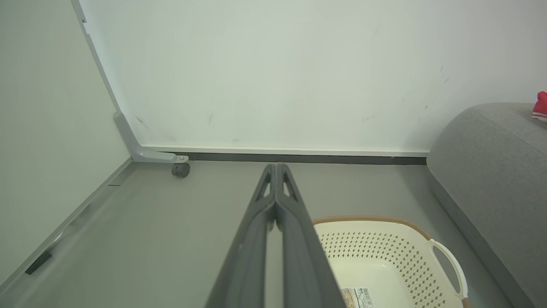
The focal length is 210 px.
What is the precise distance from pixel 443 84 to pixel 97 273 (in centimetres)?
116.5

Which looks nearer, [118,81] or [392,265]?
[392,265]

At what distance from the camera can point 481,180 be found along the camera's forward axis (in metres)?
0.49

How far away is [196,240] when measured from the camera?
1.936 feet

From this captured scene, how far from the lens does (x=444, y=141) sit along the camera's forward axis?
2.029 ft

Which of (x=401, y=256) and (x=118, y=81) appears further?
(x=118, y=81)

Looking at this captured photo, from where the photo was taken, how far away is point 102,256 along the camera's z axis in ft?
1.79

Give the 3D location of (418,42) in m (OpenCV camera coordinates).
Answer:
(0.422, -0.359, 0.589)

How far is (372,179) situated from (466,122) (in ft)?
1.10

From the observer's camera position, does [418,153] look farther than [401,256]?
Yes

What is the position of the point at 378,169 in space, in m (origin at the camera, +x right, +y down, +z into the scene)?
(0.423, 0.021, 0.838)

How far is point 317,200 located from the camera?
717mm

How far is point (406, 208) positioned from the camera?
0.69 m

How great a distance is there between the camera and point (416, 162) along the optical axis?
845mm

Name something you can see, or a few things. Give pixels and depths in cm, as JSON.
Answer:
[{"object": "basket", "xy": [385, 252], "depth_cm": 53.9}, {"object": "grey floor", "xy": [171, 239], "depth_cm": 58.8}, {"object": "paper label", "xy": [356, 297], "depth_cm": 49.3}]

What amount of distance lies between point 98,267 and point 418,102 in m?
1.09

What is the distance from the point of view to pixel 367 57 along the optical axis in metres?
0.62

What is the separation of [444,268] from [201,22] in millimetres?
962
